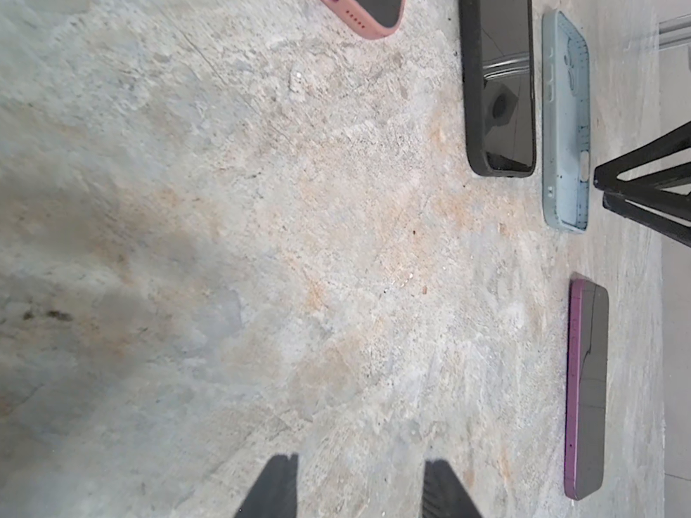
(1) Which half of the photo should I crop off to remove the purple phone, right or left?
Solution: right
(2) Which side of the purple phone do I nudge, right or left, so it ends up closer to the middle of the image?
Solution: right
